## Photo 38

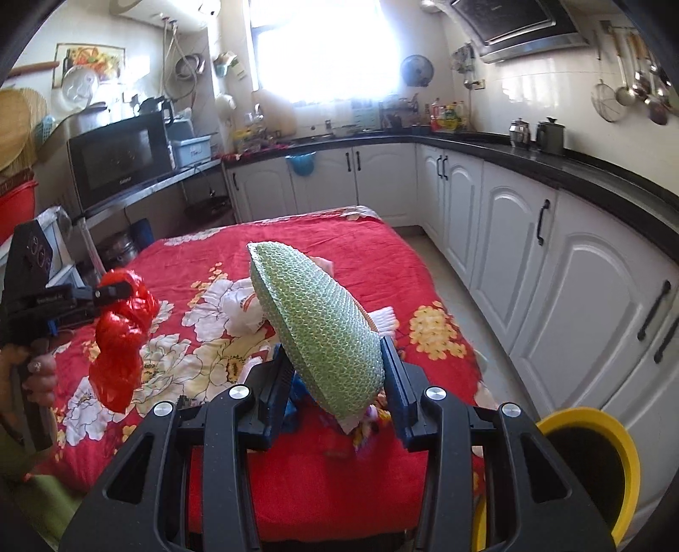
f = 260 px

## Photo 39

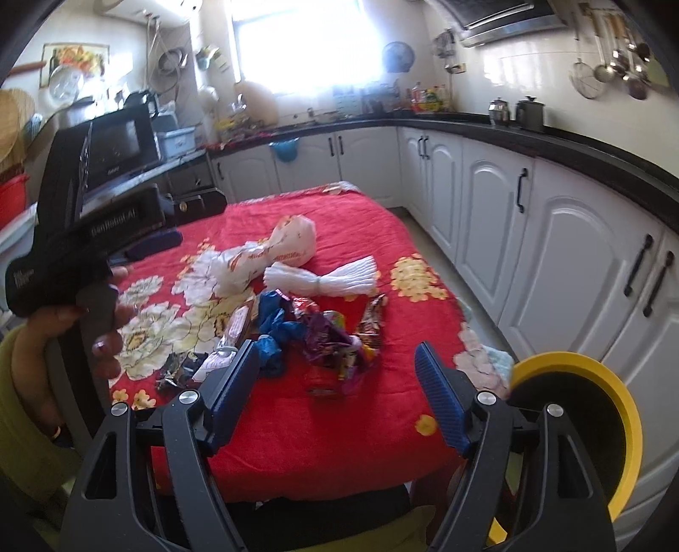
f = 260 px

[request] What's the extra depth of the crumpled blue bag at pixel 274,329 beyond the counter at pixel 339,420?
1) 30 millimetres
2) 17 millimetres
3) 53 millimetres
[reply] 3
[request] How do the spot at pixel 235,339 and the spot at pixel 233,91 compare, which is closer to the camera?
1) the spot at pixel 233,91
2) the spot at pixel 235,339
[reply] 2
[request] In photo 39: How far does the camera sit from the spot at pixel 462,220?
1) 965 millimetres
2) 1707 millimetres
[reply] 1
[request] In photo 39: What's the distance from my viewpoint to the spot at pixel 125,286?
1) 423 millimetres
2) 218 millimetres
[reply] 1
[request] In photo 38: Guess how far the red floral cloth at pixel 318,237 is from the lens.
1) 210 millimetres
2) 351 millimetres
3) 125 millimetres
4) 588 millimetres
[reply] 4
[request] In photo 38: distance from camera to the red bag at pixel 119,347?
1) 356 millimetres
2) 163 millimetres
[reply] 2
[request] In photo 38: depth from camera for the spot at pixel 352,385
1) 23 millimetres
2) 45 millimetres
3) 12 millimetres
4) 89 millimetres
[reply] 4
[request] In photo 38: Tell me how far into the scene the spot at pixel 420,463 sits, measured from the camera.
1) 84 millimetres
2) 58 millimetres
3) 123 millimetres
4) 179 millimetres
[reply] 4
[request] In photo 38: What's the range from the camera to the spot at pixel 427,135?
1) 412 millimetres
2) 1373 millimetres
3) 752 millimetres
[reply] 2
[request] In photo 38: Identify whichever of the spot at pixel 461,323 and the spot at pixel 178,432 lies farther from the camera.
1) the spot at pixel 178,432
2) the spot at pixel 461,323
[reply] 2
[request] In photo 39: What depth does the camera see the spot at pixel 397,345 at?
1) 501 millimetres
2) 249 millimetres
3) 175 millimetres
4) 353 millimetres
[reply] 2
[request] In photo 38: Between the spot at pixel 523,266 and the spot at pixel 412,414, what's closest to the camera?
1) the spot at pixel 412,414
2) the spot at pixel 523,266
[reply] 1
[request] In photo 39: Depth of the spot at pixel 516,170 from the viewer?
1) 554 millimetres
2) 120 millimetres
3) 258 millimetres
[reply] 1
